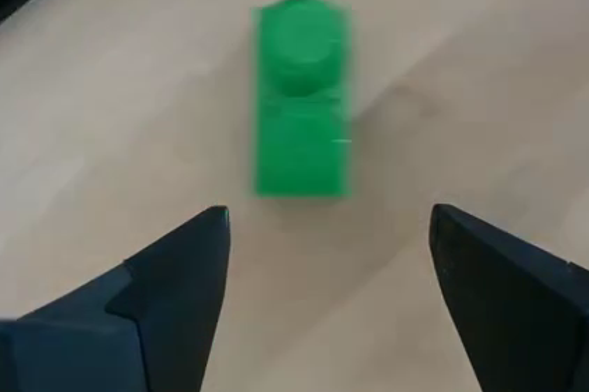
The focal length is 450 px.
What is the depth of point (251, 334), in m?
0.157
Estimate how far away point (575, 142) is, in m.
0.163
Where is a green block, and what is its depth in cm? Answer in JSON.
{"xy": [302, 95], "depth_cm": 13.4}
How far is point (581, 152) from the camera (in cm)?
16.3
